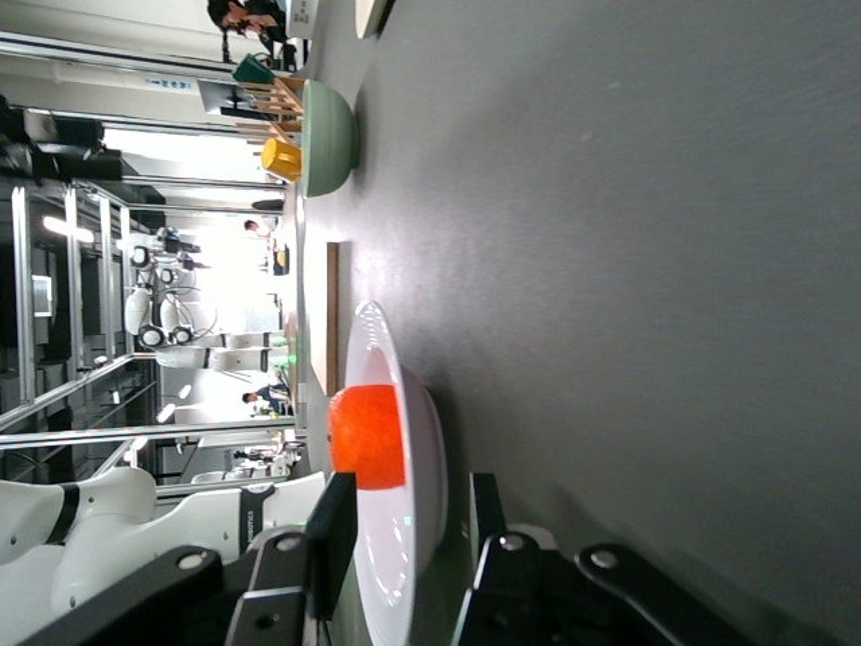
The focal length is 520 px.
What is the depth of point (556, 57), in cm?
18.3
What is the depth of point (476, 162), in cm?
25.3
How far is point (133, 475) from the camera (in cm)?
81.0
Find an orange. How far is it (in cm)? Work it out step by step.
Location: (367, 436)
Opposite edges: (360, 386), (370, 489)
Span in pixels = sqrt((370 - 360)**2 + (489 - 386)**2) = 103 px
Real span ~ 6.1 cm
Depth = focal length * real span / span in pixels = 520 * 6.1 / 103 = 30.8 cm
